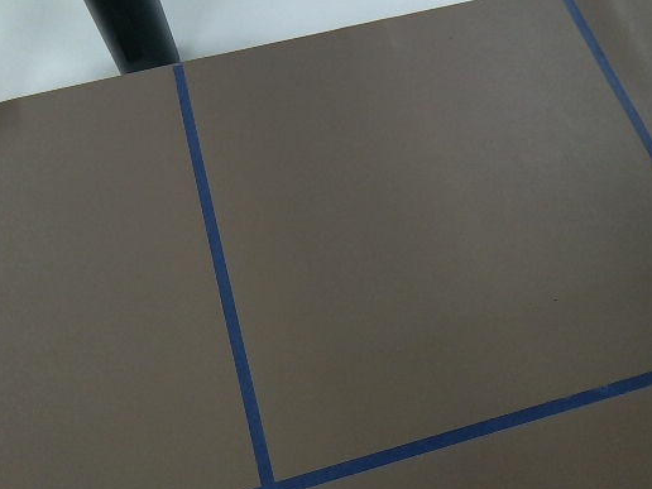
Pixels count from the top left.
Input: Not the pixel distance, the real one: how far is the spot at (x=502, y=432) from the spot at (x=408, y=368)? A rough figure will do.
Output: ~8 cm
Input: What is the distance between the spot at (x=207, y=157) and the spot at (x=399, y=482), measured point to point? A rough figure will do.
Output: ~32 cm
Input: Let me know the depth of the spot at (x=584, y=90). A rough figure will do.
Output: ~56 cm
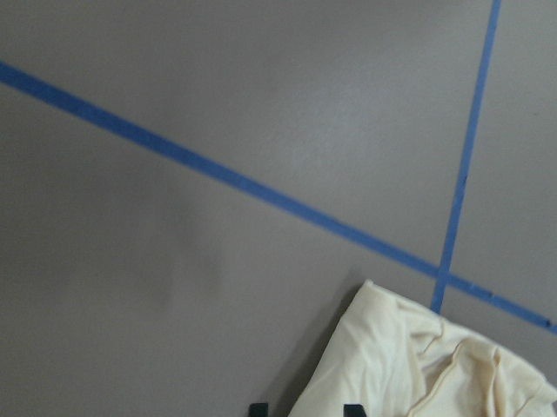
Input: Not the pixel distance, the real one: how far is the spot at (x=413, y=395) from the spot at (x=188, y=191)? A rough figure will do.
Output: ~20 cm
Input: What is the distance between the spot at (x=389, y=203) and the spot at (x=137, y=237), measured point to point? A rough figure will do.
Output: ~17 cm
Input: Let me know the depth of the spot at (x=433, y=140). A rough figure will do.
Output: ~31 cm
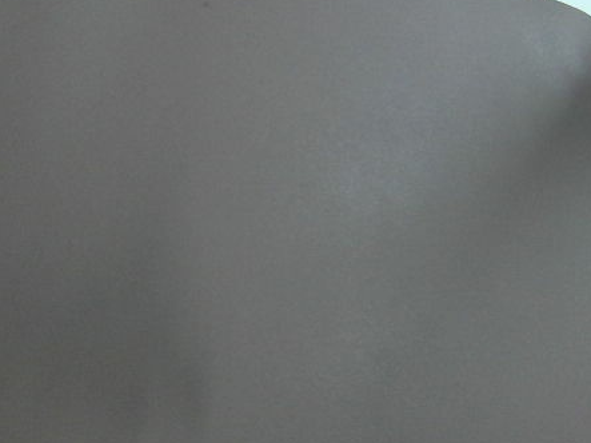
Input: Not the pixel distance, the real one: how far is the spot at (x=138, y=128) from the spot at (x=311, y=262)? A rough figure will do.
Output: ~9 cm
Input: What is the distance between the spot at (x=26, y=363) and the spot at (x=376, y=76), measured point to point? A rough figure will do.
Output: ~21 cm
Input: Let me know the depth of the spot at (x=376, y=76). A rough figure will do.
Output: ~32 cm
